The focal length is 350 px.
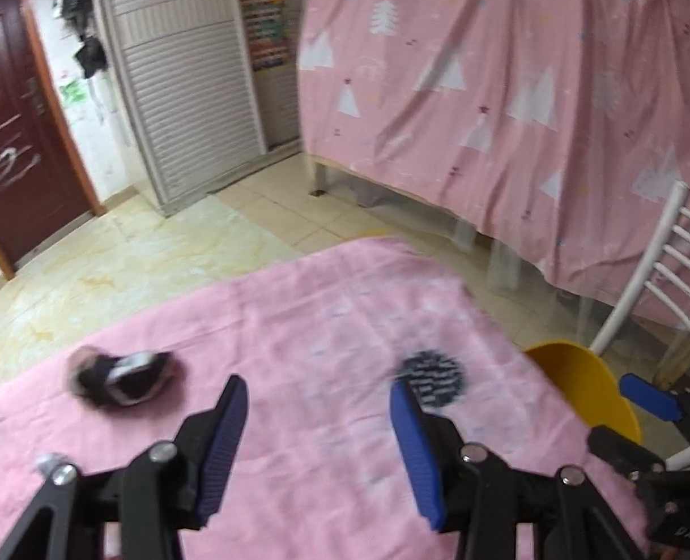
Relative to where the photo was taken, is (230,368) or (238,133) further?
(238,133)

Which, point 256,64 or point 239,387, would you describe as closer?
point 239,387

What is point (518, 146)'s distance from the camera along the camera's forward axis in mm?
1033

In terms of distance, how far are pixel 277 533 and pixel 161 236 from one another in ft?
6.185

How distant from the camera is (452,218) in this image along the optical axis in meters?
1.487

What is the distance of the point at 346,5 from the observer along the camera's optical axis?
1.146 metres

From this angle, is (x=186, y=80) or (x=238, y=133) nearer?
(x=186, y=80)

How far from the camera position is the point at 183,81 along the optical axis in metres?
1.519

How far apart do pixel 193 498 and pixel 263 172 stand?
2.290 m

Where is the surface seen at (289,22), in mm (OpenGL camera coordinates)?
(-319, 1690, -1800)

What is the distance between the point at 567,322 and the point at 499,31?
1.103 metres

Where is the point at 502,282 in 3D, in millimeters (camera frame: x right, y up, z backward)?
(617, -1, -1276)

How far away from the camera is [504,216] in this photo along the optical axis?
114.4cm

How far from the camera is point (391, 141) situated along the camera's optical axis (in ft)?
4.461

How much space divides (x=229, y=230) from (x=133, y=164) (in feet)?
2.699

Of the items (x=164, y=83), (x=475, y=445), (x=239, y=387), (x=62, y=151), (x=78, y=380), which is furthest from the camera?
(x=62, y=151)

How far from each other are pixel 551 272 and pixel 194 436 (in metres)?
1.266

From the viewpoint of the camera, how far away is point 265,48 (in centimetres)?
180.3

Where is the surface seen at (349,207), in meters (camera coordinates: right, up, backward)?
(0.025, 0.380, -1.807)

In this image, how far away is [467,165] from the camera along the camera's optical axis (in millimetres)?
1192

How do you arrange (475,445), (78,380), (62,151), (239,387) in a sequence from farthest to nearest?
(62,151)
(78,380)
(239,387)
(475,445)

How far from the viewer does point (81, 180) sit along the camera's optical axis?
1.789 m

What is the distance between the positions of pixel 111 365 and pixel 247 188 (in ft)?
6.441
